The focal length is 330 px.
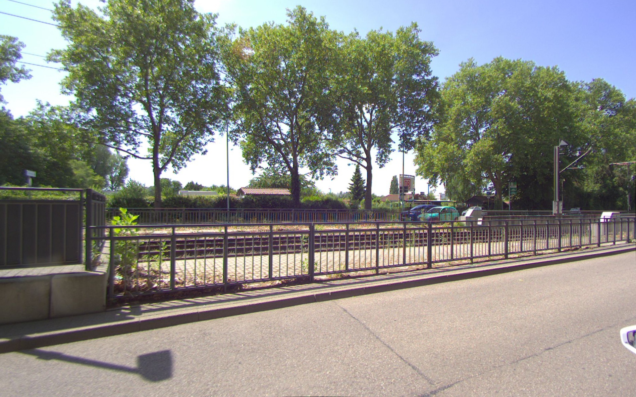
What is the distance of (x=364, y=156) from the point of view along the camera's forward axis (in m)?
36.5

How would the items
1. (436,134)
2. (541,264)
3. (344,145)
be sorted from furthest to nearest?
(436,134)
(344,145)
(541,264)

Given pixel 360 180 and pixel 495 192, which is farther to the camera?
pixel 360 180

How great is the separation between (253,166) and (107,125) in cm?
1309

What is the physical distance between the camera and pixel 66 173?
6203cm

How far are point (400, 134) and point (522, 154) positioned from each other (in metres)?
28.5

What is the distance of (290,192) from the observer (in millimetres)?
32369

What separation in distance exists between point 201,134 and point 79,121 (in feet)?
37.1

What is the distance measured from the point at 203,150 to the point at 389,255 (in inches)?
1030

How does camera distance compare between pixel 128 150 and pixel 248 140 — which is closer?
pixel 128 150

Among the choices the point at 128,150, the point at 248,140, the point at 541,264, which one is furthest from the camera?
the point at 248,140

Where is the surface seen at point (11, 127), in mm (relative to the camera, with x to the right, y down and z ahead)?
(-43890, -9998, 46251)

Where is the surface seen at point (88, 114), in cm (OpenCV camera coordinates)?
(-1674, -598, 2354)

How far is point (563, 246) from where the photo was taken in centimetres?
1023

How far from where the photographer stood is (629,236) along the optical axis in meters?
14.3

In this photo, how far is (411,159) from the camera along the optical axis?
189 feet

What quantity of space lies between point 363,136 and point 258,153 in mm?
14774

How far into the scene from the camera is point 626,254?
32.7 feet

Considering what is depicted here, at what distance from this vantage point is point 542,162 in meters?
47.6

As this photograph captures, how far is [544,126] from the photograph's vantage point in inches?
1792

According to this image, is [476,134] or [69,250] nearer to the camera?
[69,250]

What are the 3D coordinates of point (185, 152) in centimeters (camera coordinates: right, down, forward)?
(-1265, -435, 3044)

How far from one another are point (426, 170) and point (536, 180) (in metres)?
15.6
